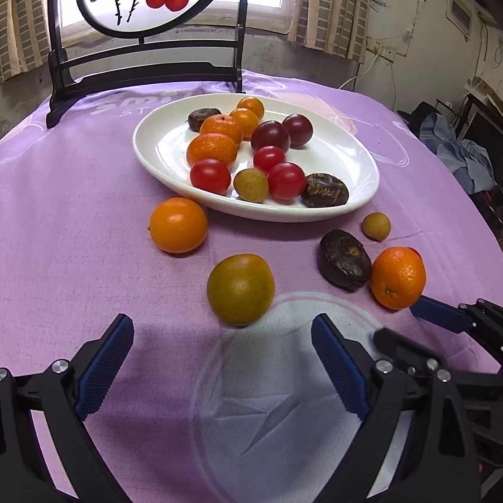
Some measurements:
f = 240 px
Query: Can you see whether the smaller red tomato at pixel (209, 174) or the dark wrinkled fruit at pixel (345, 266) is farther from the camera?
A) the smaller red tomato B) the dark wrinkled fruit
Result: A) the smaller red tomato
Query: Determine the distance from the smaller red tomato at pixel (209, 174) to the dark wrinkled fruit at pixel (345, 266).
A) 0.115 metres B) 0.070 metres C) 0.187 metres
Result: A) 0.115 metres
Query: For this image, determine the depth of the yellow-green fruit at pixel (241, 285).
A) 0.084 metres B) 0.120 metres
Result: B) 0.120 metres
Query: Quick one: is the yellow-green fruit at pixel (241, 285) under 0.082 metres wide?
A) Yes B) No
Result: A) Yes
